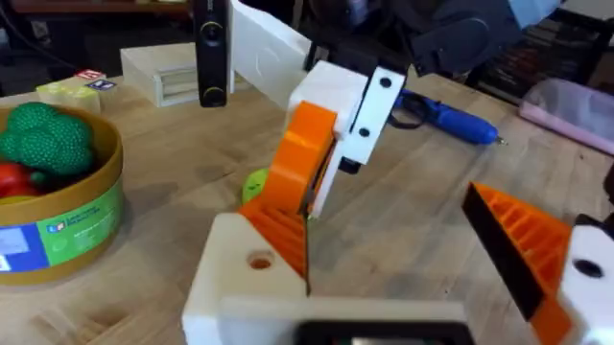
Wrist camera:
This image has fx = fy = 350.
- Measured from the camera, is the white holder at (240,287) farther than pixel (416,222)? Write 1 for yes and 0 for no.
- 0
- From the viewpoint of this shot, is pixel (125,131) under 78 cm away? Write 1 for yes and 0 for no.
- 1
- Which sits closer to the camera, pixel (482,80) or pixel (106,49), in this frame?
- That would be pixel (482,80).
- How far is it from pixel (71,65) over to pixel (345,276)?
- About 152.0 cm apart.
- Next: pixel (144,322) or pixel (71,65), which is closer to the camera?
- Should be pixel (144,322).
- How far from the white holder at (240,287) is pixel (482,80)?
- About 216.1 cm apart.
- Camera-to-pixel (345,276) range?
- It's about 35.4 cm away.
